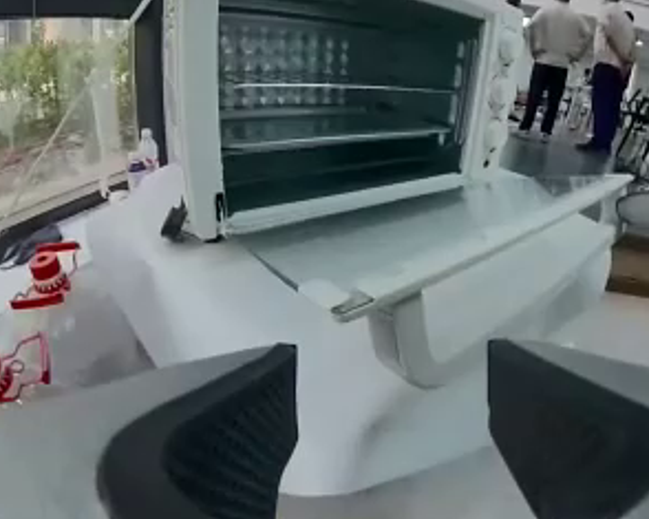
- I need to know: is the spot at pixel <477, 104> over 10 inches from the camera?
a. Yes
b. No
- a. Yes
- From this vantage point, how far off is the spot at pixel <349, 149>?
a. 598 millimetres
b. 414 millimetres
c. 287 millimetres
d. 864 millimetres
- b. 414 millimetres
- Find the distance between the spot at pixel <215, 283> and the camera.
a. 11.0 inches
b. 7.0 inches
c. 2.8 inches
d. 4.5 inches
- a. 11.0 inches
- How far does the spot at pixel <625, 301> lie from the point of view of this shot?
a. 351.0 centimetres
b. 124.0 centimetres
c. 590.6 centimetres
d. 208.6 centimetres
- b. 124.0 centimetres
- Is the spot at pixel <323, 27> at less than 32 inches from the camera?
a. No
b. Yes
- b. Yes
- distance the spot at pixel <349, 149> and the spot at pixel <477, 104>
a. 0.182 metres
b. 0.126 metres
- a. 0.182 metres
